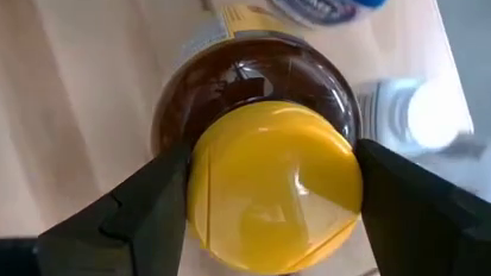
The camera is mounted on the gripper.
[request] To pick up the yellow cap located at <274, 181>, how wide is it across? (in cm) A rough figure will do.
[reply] 4 centimeters
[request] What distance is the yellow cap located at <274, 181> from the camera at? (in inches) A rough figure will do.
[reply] 4 inches
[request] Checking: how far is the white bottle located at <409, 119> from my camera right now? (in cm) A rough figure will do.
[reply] 23 centimeters
